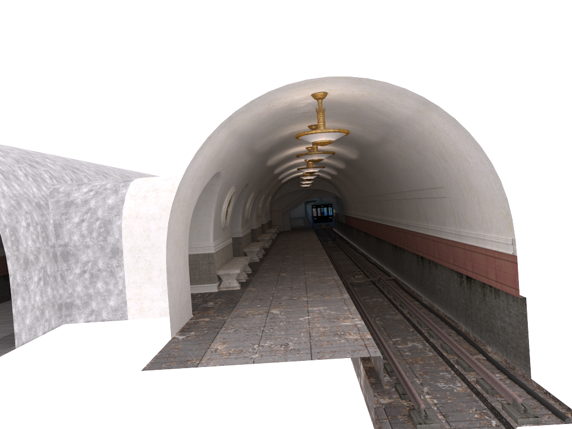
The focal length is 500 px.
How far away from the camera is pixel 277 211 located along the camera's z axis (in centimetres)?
3849

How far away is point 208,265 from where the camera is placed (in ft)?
40.5

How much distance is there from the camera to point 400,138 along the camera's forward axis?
11.2 meters

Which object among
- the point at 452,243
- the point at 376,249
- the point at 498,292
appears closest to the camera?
the point at 498,292

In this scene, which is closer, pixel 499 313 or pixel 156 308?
pixel 499 313

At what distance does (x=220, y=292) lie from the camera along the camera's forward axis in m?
12.1

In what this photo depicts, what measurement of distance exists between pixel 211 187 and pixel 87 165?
16.9 feet

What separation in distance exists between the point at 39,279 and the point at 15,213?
49.3 inches

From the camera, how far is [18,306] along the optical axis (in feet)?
27.0

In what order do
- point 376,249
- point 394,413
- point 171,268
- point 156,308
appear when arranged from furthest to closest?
point 376,249 > point 156,308 > point 171,268 > point 394,413

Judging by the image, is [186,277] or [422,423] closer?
[422,423]

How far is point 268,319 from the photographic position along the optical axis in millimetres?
8875

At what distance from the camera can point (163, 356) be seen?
707cm

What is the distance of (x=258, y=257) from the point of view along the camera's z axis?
1966cm

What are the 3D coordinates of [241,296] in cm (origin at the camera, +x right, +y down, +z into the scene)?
(-103, 189, 1136)

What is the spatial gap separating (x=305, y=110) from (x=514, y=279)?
17.1 ft

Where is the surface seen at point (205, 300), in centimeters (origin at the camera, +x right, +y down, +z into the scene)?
(-182, 195, 1125)

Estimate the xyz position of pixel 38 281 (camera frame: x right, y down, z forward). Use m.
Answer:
(-4.46, 1.21, 8.94)

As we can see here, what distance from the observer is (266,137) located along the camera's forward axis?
12.1 metres

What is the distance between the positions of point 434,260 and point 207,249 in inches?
229

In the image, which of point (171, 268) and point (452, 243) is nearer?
point (171, 268)

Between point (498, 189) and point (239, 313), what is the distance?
5.17m

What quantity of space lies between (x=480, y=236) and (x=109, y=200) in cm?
727
